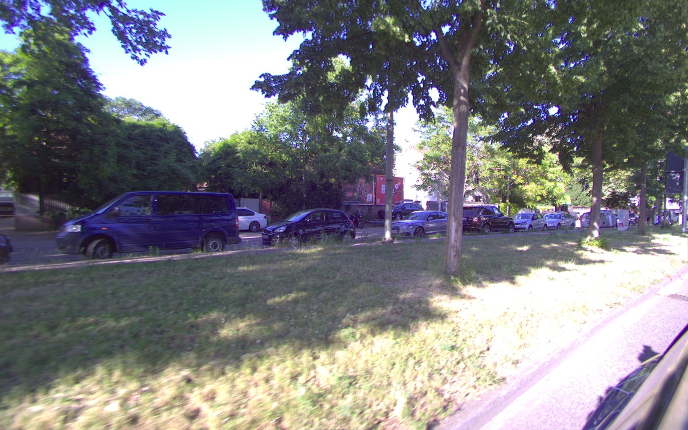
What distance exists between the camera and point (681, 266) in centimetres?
914

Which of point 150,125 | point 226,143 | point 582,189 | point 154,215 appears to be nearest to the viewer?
point 154,215

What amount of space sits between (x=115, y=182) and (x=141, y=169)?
7.90 feet

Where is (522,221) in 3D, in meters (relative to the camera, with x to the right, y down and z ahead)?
(12.20, 0.68, 23.75)

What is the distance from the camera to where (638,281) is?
22.0 feet

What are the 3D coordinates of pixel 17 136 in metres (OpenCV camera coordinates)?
(-14.75, -3.27, 16.29)

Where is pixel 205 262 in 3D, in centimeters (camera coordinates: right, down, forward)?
(-268, 99, 714)

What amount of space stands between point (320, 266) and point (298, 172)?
73.5 ft

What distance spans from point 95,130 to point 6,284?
16304mm

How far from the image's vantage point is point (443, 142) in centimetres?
3948

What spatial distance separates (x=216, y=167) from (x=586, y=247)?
23621 mm

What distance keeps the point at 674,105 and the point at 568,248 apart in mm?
10836

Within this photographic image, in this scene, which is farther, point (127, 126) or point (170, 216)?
point (127, 126)

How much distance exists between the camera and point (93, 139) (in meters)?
17.2

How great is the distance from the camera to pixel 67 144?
1860 centimetres

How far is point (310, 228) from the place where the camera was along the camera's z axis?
42.8ft

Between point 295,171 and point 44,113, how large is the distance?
16229mm

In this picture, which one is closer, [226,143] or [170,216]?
[170,216]

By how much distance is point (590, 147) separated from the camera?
15482 mm

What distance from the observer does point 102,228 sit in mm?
9284

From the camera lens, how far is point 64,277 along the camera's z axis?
5.60m

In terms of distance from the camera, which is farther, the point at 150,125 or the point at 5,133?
the point at 150,125

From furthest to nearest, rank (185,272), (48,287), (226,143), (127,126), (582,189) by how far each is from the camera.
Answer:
(582,189) → (226,143) → (127,126) → (185,272) → (48,287)
